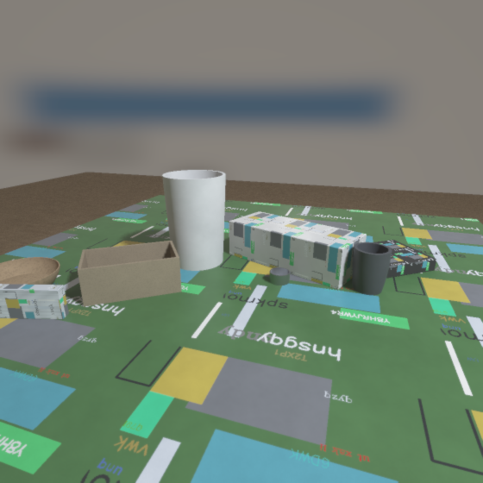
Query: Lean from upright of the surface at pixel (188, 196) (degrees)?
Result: around 2°
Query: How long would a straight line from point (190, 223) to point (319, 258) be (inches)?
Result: around 8 in
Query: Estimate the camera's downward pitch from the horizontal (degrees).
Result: around 20°
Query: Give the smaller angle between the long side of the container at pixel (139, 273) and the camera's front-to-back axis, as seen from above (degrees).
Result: around 71°
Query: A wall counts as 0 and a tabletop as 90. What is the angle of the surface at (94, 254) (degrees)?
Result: around 0°
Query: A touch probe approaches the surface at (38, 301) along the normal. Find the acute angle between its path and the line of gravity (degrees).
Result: around 90°
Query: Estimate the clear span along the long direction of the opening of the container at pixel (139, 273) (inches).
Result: around 5 in
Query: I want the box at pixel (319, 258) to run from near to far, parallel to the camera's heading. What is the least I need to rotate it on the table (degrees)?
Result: around 50°
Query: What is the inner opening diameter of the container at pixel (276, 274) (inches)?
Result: around 1 in
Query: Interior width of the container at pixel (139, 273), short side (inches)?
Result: around 3 in
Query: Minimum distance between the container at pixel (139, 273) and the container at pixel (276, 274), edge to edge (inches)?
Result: around 6 in
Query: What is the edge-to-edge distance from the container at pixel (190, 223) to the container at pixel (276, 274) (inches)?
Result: around 4 in
